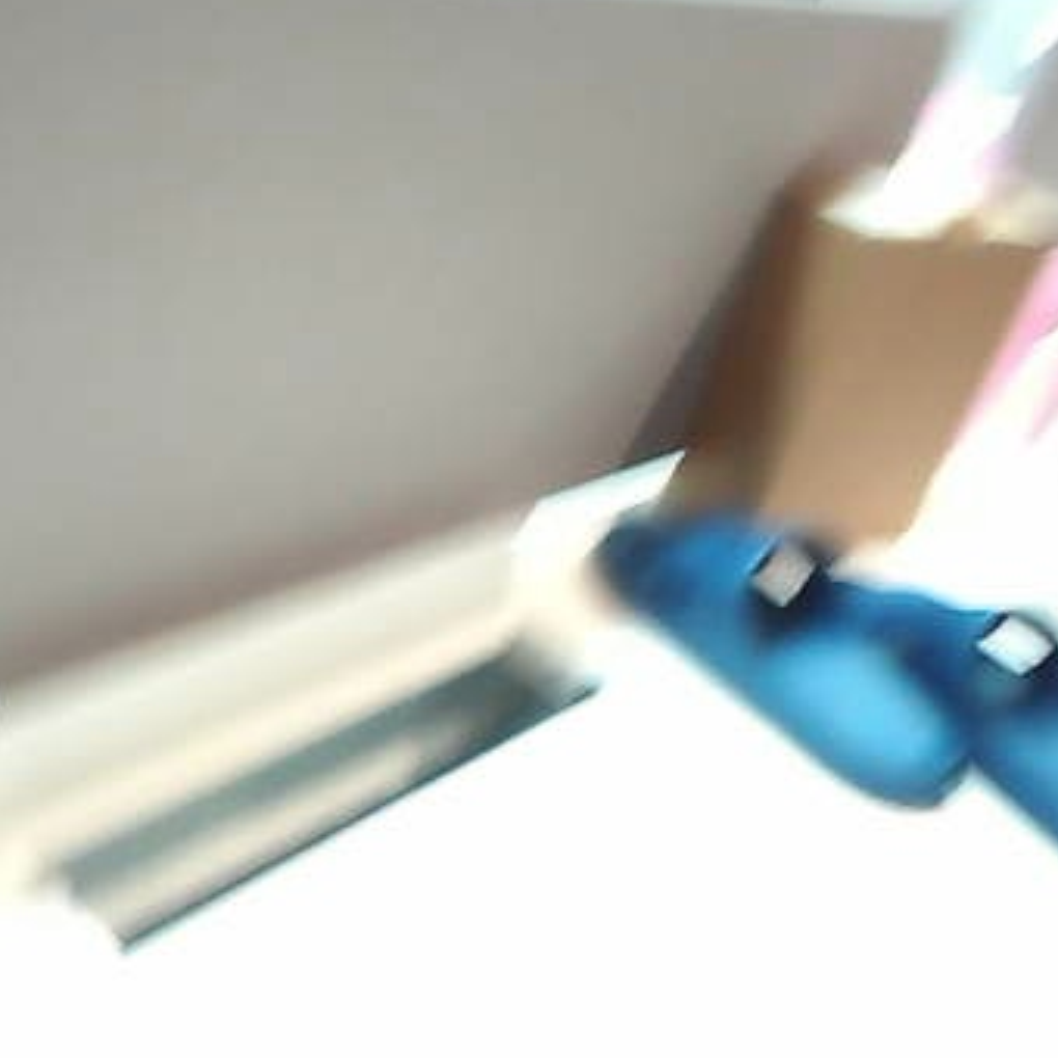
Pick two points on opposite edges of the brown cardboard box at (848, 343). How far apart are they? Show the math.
True size ≈ 17.4 cm
Endpoints: (742, 285), (963, 406)
Size in the image = √((963 − 742)² + (406 − 285)²) = 252 px
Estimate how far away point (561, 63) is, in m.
0.661
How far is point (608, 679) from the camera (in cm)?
82.4
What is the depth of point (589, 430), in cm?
87.9
